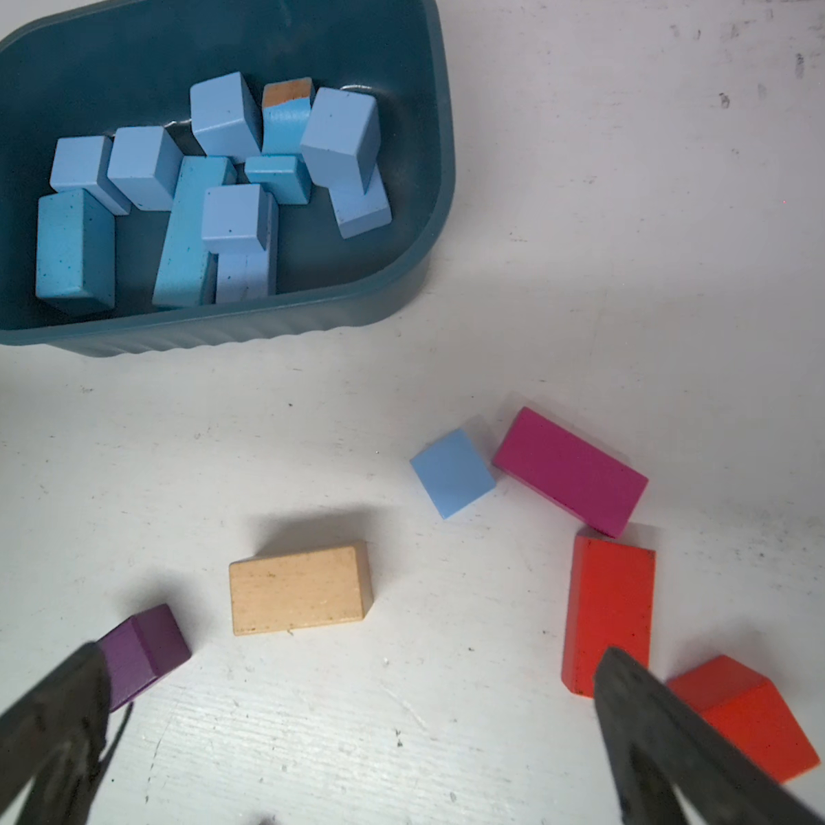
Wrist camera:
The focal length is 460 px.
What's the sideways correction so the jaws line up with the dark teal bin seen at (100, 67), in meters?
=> Laterally, the dark teal bin seen at (100, 67) lies away from the gripper tips by 0.149 meters left.
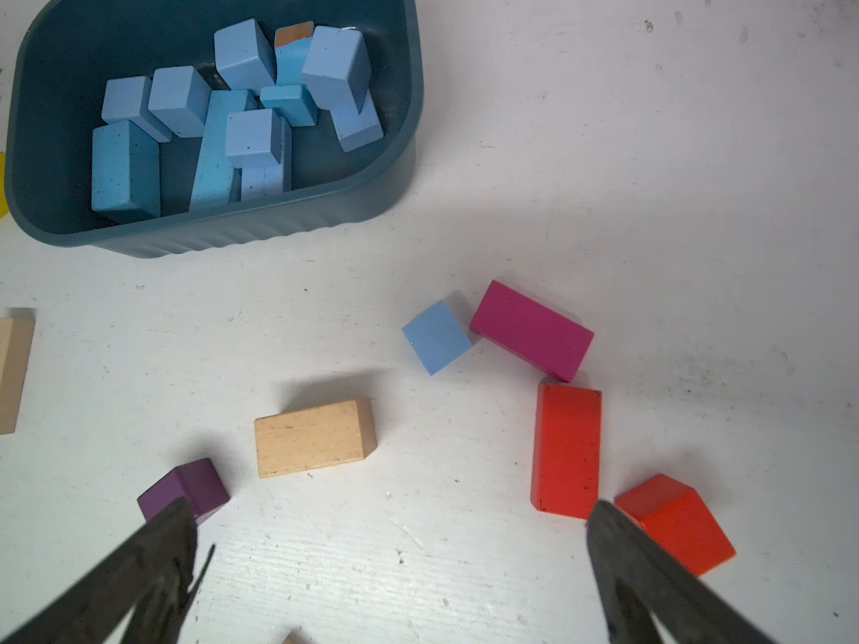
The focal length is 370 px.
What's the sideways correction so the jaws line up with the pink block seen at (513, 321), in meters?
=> Laterally, the pink block seen at (513, 321) lies away from the gripper tips by 0.066 meters right.
